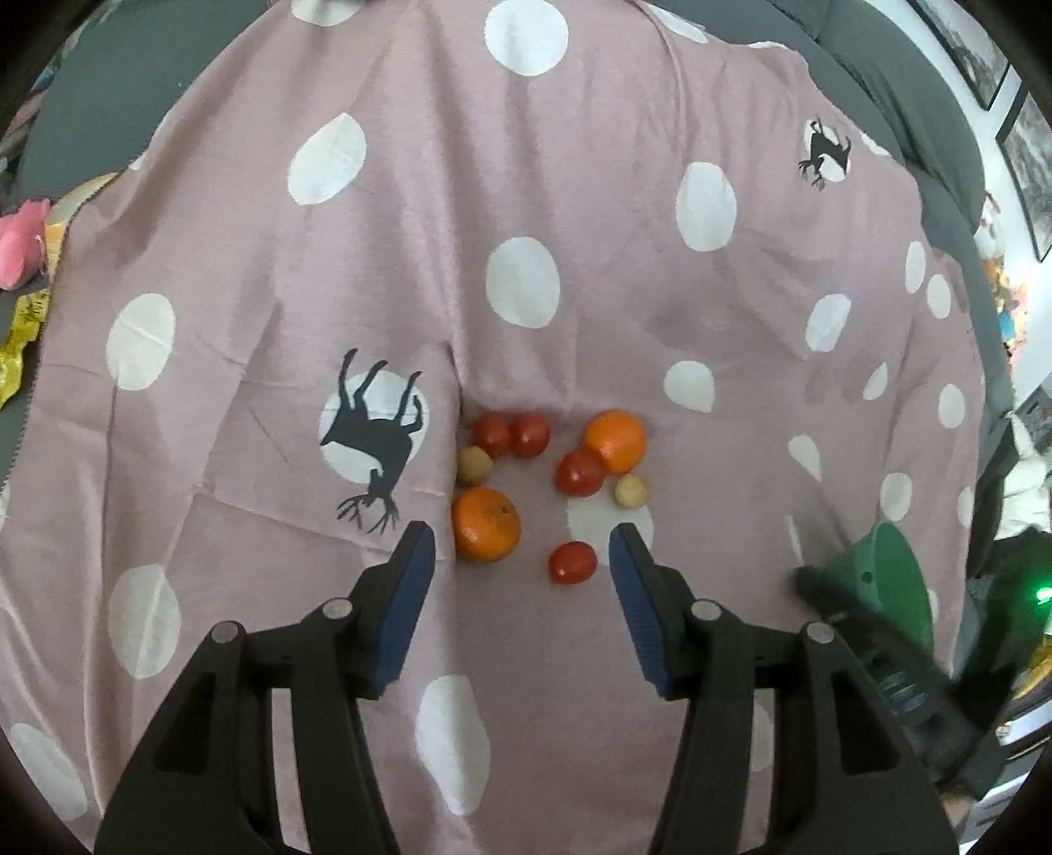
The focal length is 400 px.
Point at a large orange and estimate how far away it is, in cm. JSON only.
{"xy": [487, 529], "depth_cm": 20.0}
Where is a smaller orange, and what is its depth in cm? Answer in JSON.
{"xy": [615, 435], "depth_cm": 26.8}
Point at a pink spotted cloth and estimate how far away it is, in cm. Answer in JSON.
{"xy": [567, 209], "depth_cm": 26.6}
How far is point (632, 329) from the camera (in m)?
0.34
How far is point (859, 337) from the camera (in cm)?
33.8
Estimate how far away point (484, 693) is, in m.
0.17
